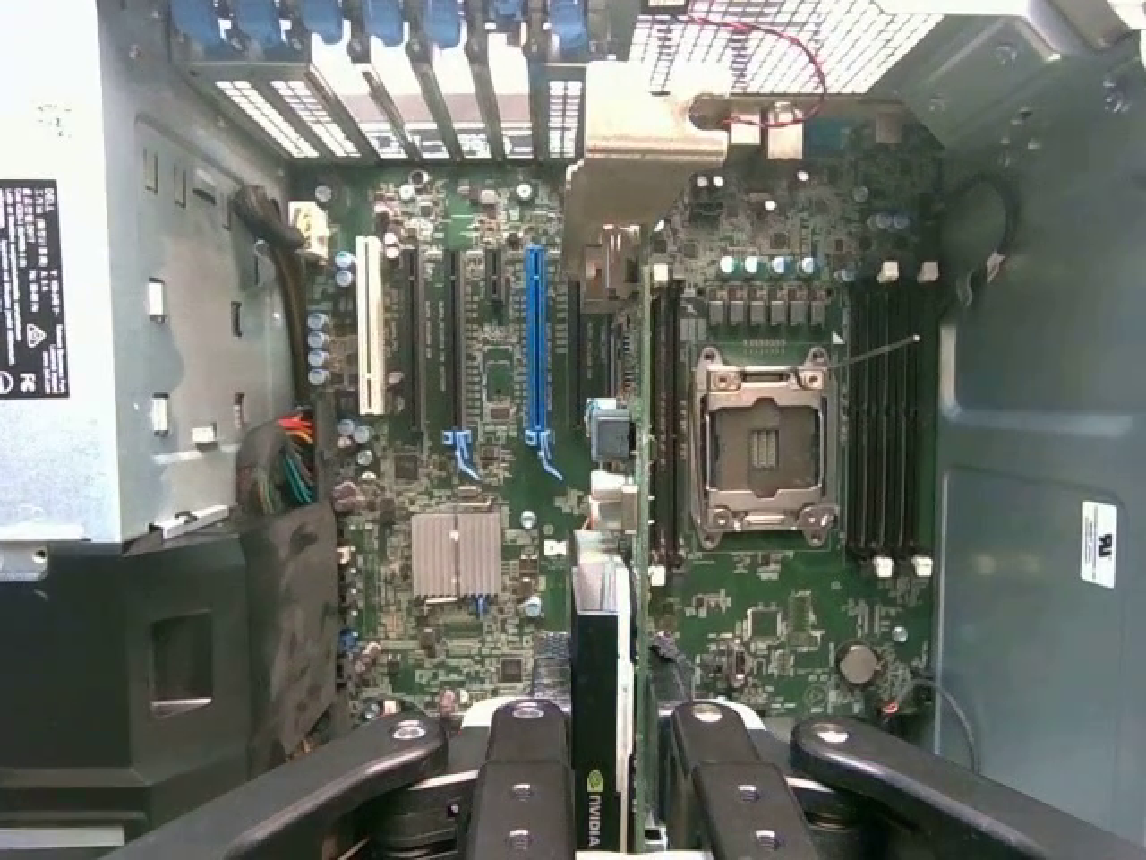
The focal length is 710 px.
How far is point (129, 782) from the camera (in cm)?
21.8
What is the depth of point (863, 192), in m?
0.357
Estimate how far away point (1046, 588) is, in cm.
28.5
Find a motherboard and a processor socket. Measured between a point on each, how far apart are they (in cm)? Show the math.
Motherboard: at (478, 375), depth ≈ 35.7 cm
Processor socket: at (761, 421), depth ≈ 36.0 cm
Offset in the image plane ≈ 14.6 cm
Depth offset = 36.0 - 35.7 = 0.3 cm
Straight-line distance = sqrt(offset in the image plane^2 + depth offset^2) = sqrt(14.6^2 + 0.3^2) = 14.6 cm
